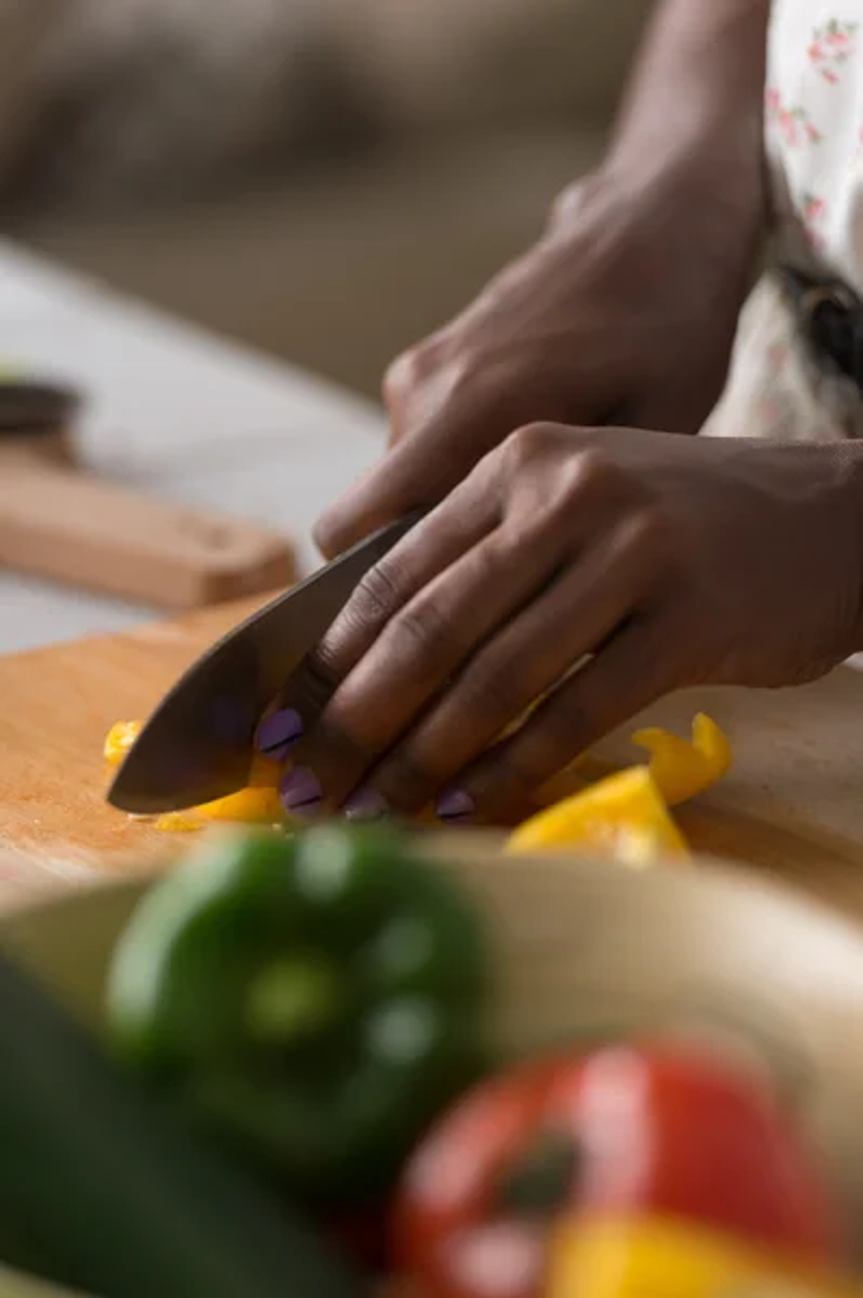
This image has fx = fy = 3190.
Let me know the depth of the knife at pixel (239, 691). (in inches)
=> 38.2 in
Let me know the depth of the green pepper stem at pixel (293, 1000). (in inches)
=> 26.3 in
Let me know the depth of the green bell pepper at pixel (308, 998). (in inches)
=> 26.4 in
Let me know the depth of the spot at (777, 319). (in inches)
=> 49.0 in
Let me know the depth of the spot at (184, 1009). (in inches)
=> 26.4 in
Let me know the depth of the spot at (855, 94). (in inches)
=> 45.4 in
